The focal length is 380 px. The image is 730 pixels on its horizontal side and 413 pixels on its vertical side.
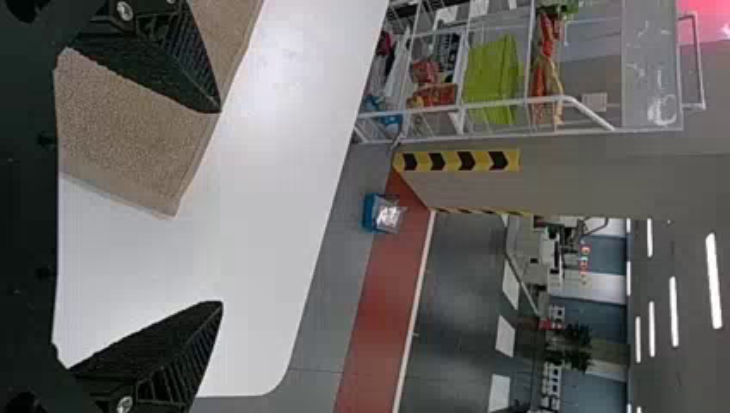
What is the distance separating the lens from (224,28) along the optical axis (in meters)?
0.399

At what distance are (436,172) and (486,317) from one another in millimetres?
3636

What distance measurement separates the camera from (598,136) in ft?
6.387

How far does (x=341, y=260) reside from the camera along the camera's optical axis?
2031mm

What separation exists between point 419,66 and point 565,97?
676mm

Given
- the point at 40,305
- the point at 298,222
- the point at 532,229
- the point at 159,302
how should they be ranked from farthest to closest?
1. the point at 532,229
2. the point at 298,222
3. the point at 159,302
4. the point at 40,305

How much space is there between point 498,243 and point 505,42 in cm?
471.4

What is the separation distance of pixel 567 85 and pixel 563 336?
41.783ft

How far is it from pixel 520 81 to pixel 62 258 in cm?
196.5

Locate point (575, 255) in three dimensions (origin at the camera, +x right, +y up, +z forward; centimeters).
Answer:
(604.5, -149.3, 1094.9)

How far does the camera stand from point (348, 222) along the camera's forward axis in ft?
6.812

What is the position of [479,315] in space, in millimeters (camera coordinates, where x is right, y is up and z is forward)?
(1457, -1486, 4993)

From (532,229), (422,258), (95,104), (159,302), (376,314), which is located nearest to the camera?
(95,104)

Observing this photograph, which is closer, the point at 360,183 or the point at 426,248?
the point at 360,183

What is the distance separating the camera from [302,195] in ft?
1.668

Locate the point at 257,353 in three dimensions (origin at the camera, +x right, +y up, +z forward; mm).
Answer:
(-135, -177, 443)

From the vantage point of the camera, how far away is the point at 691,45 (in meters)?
1.885

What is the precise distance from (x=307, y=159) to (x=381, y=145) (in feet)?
6.234

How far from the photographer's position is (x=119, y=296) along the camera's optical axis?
31.3cm

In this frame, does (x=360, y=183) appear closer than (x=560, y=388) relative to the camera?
Yes

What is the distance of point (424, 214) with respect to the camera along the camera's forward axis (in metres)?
3.075

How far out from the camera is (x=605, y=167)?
1.965 metres

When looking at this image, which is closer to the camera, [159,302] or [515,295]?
[159,302]
